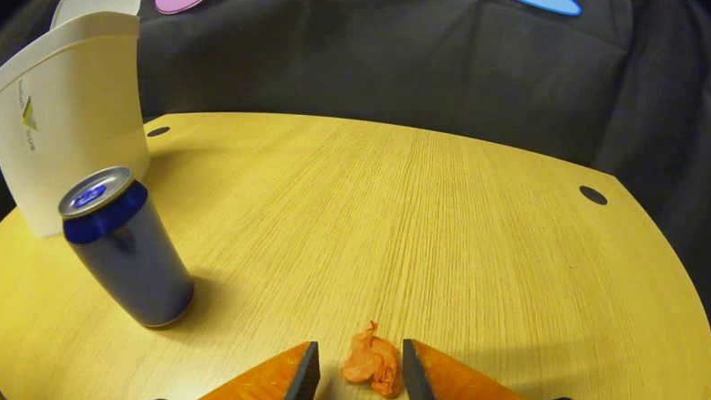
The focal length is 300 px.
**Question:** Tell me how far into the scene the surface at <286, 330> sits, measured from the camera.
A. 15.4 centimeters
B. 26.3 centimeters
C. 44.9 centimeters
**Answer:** A. 15.4 centimeters

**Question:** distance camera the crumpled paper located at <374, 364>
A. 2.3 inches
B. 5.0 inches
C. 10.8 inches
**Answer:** B. 5.0 inches

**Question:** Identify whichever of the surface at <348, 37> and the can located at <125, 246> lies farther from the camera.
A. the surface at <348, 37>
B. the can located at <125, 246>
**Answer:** A. the surface at <348, 37>

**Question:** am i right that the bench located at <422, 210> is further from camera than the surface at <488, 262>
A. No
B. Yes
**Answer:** B. Yes

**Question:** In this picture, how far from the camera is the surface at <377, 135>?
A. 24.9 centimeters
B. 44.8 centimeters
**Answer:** B. 44.8 centimeters

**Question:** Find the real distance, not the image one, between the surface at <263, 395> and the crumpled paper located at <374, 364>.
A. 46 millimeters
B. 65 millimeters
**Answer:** B. 65 millimeters

